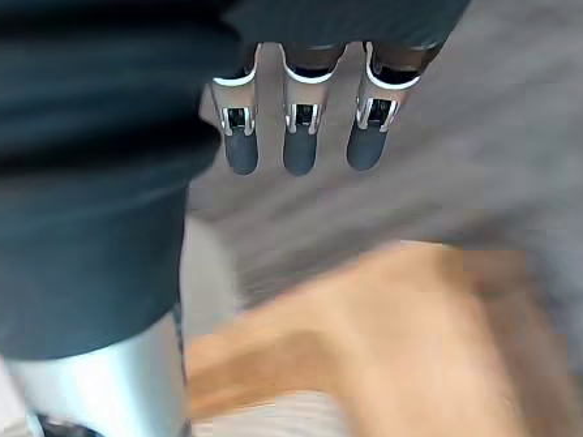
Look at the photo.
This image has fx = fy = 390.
how far away is the spot at (153, 435) from the camera in this shot
Give it in centimetres.
8.2 cm
Can you estimate how far the spot at (28, 378) is from the spot at (453, 21) in centimetres?
10.9 cm
quick q: the spot at (445, 433) farther from cam than the spot at (56, 301)? True or false?
true
How far is the spot at (453, 21) from me, looking through this camera in centimetres?
8.5 cm
Give me the depth of the spot at (28, 378). Give it in centimetres.
7.0 cm
Tell me if the spot at (94, 367) is beyond 4 cm from the camera. True or false?
true
What's the camera's distance to the spot at (118, 251) in centimetres?
6.2 cm
